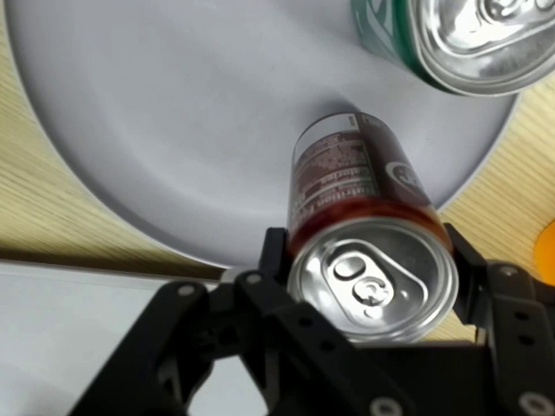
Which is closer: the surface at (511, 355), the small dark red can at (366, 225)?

That would be the surface at (511, 355).

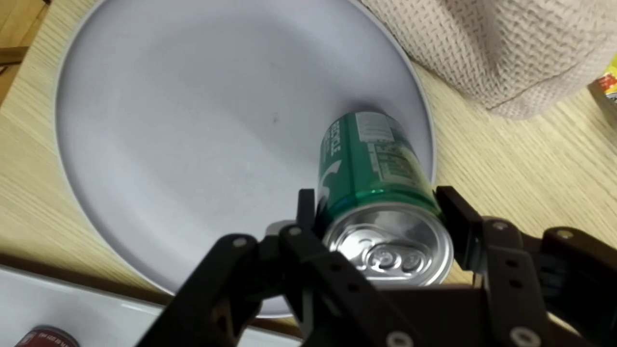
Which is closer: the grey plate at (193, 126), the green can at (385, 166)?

That would be the green can.

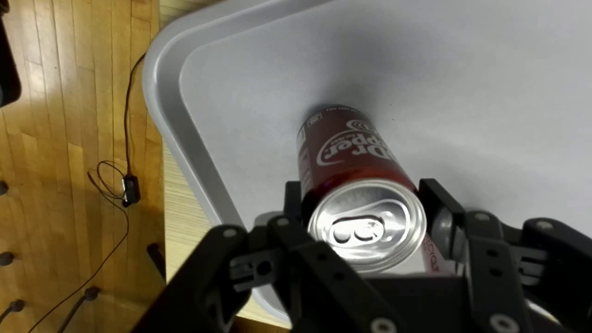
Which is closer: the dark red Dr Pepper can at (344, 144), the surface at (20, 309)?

That would be the dark red Dr Pepper can at (344, 144).

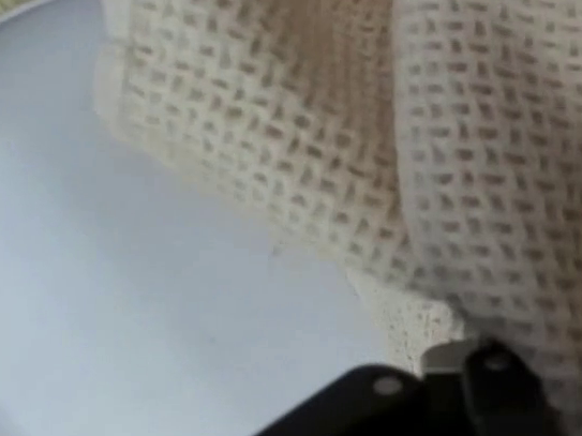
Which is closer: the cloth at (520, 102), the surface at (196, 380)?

That would be the cloth at (520, 102).

